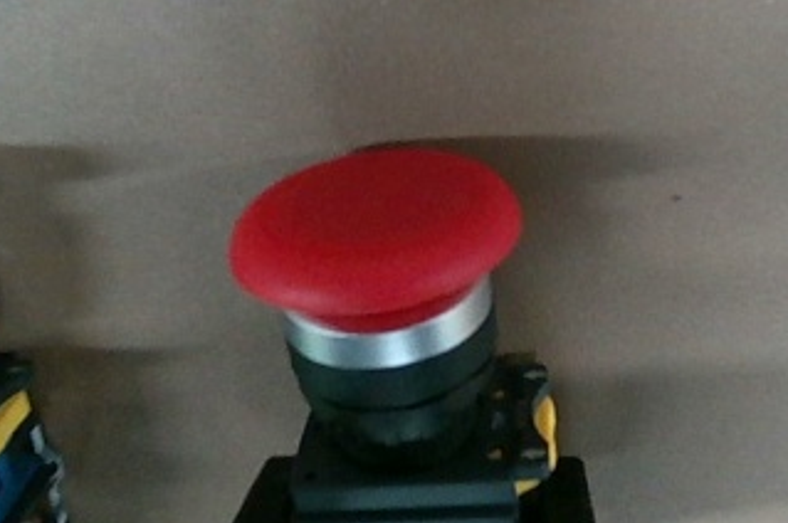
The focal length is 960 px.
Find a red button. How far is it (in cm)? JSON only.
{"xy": [371, 240], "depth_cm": 12.4}
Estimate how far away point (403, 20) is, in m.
0.14
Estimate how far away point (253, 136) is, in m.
0.15
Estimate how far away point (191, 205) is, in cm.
15.4
